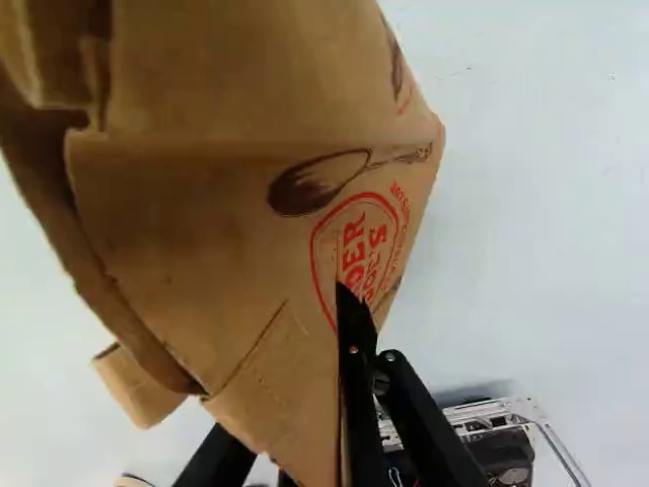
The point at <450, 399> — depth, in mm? 573mm
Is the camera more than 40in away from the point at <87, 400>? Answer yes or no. no
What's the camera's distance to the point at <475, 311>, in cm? 48.5cm
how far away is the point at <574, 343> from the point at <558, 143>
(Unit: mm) 422mm
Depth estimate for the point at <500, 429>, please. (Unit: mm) 461mm
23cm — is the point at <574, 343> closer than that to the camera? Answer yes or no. no
